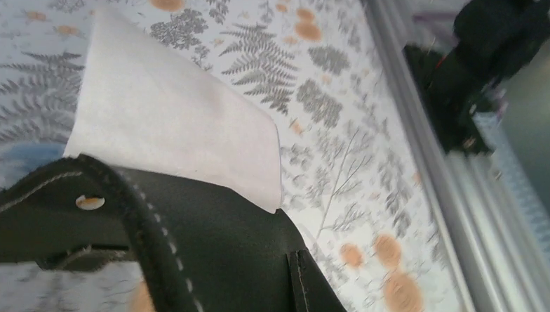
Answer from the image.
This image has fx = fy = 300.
Operator: Which object, the spot at (x=368, y=173) or the spot at (x=528, y=178), has more distance to the camera? Reply in plain English.
Robot: The spot at (x=528, y=178) is deeper.
Operator: Can you tell how far the spot at (x=62, y=68) is from the camera? Measure in centimetres. Reply in plain English.
Robot: The camera is 29.8 cm from the spot at (x=62, y=68).
Operator: Given 20 cm, is the spot at (x=156, y=57) nearer the camera than that? Yes or no?
Robot: Yes
